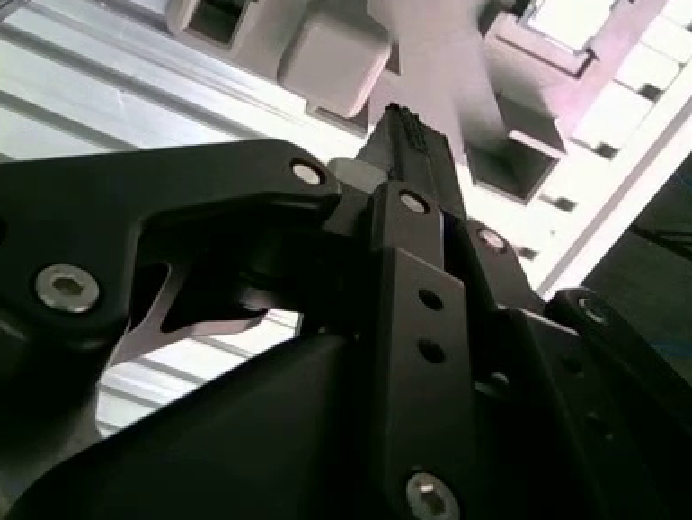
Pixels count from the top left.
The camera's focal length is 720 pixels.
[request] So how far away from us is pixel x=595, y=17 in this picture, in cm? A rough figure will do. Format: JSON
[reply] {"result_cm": 33}
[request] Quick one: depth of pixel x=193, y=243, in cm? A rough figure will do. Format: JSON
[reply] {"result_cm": 10}
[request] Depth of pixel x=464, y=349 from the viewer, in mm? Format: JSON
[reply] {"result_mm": 92}
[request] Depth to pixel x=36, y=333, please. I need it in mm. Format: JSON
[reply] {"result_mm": 71}
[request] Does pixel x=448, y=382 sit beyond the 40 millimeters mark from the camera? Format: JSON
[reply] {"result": true}
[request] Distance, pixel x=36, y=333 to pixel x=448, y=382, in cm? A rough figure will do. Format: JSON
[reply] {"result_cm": 5}
